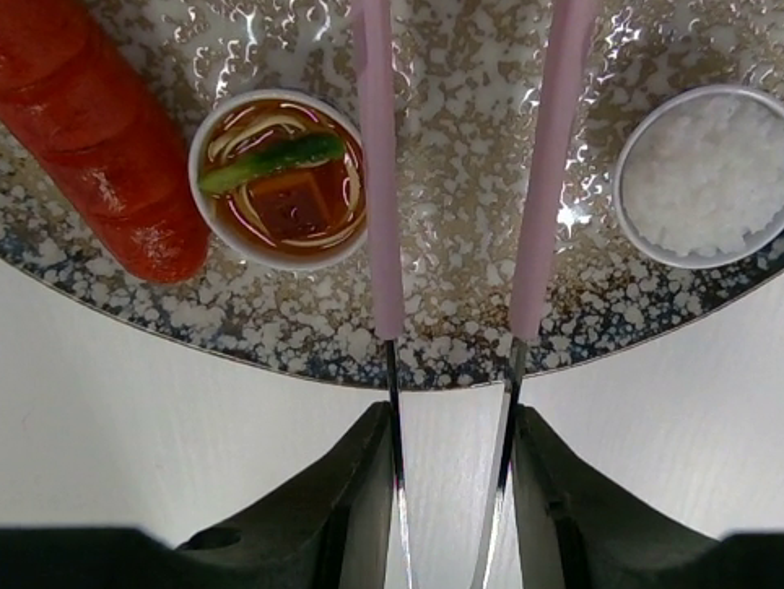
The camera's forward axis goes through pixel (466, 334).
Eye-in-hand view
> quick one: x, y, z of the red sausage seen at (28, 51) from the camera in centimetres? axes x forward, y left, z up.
(12.2, 8.5, 5.5)
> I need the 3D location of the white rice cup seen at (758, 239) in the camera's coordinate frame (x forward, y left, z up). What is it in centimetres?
(14.8, -6.9, 2.2)
